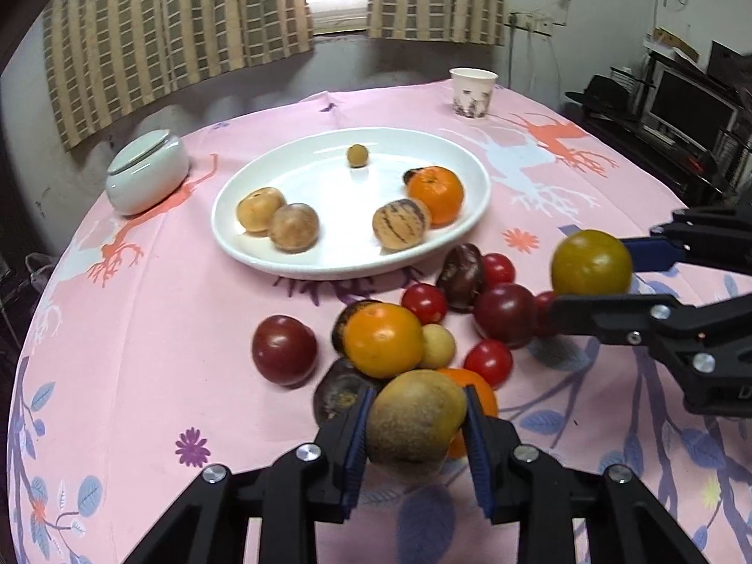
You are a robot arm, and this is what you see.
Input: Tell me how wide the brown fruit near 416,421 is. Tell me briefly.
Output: The span of the brown fruit near 416,421 from edge to edge is 3.1cm.
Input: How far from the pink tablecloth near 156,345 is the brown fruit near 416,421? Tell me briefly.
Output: The Euclidean distance from the brown fruit near 416,421 to the pink tablecloth near 156,345 measures 22.0cm.
